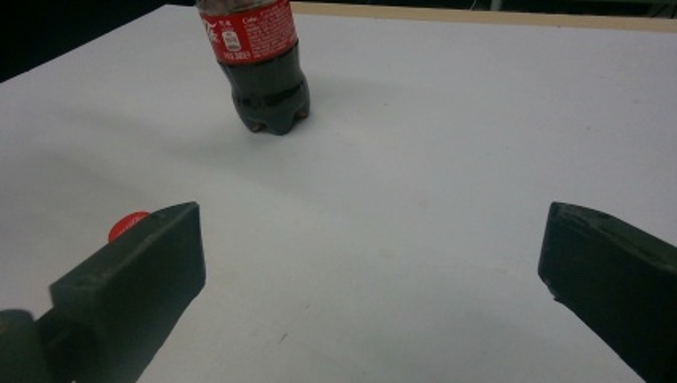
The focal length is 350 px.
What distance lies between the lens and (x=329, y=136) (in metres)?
0.28

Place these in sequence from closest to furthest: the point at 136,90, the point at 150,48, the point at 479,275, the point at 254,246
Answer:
the point at 479,275
the point at 254,246
the point at 136,90
the point at 150,48

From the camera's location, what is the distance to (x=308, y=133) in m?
0.28

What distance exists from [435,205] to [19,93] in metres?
0.50

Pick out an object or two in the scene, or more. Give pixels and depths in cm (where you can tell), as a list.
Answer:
- bottle [264,72]: 24.3 cm
- cap [126,224]

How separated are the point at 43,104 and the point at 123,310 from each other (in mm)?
453

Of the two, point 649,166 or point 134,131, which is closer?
point 649,166

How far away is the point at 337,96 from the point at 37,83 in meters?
0.39

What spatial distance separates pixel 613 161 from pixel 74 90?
0.53 m

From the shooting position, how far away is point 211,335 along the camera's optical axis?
17.4 cm

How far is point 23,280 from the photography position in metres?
0.22

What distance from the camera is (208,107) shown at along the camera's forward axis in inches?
13.09

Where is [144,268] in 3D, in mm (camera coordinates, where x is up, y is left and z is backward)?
(-15, 37, -65)

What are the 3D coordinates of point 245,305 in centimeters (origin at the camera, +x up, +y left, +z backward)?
(-6.1, 4.9, -18.4)

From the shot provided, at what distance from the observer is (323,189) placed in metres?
0.23

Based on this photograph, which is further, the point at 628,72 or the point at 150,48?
the point at 150,48

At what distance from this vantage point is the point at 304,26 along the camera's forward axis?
0.45m

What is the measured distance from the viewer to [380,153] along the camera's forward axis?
0.827 feet
